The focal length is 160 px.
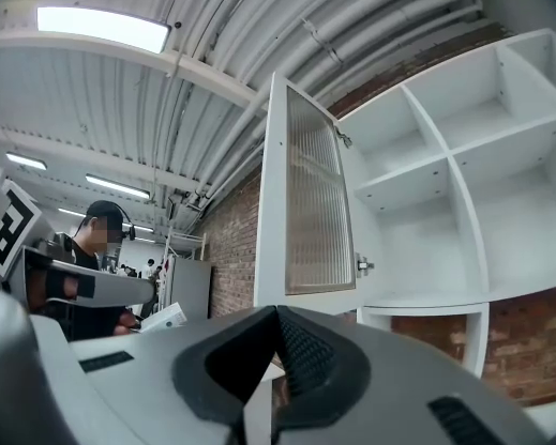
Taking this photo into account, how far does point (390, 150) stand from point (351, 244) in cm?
49.5

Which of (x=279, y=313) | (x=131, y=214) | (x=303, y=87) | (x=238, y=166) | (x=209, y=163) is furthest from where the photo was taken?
(x=131, y=214)

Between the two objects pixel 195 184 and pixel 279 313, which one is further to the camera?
pixel 195 184

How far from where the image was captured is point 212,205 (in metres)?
2.935

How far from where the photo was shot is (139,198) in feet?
10.631

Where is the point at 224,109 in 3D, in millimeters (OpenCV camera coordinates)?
(-553, -1176, 1454)

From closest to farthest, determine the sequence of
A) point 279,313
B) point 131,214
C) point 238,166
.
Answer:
point 279,313 < point 238,166 < point 131,214

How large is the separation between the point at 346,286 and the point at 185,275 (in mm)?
2063

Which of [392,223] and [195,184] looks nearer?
[392,223]

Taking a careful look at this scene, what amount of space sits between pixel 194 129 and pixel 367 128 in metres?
1.921

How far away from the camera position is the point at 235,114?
1520 mm

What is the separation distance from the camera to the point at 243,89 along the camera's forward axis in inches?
45.55

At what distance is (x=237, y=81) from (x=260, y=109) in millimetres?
337

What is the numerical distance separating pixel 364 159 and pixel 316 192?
0.480 meters

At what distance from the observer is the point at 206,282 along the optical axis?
196.4 cm

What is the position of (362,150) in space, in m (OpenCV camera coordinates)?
(0.376, -0.326, 0.645)

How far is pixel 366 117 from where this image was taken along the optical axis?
1.629 feet

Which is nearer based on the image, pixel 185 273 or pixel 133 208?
pixel 185 273

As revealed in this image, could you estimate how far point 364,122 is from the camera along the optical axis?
52.0cm

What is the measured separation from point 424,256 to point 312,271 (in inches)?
16.82

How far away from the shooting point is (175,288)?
168.2cm

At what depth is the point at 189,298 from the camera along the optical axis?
5.760ft

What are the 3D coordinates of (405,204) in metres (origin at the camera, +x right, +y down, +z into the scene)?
(0.429, -0.063, 0.463)
